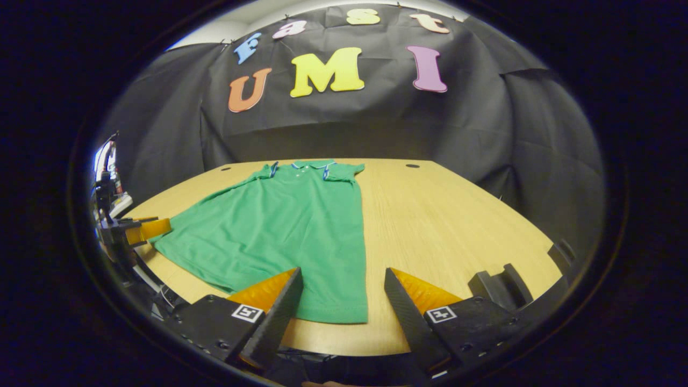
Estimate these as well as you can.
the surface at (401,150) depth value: 68.9 cm.
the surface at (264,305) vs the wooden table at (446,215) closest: The surface at (264,305).
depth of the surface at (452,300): 7.6 cm.
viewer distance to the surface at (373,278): 16.4 cm.
